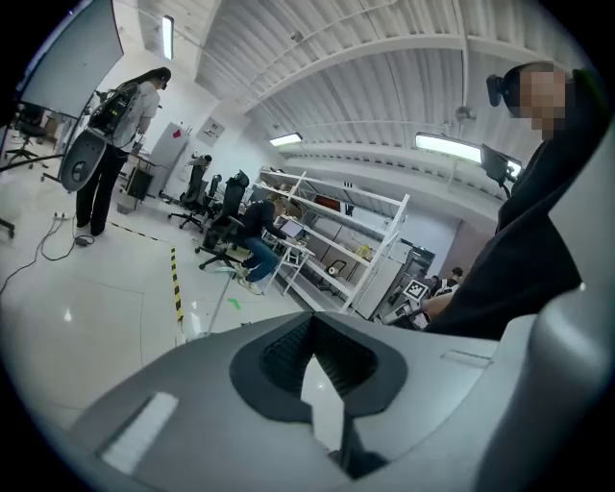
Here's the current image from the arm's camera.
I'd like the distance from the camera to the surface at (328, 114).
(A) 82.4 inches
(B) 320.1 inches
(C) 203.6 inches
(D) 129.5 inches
(A) 82.4 inches
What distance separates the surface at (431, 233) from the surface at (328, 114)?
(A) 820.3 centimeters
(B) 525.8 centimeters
(B) 525.8 centimeters
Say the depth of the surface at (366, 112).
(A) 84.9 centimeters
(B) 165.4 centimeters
(B) 165.4 centimeters
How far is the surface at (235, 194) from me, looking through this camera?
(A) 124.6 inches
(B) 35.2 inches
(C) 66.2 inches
(C) 66.2 inches
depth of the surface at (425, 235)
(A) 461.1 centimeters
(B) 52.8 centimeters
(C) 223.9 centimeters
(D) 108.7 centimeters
(A) 461.1 centimeters
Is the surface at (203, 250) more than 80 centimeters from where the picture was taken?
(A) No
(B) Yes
(B) Yes
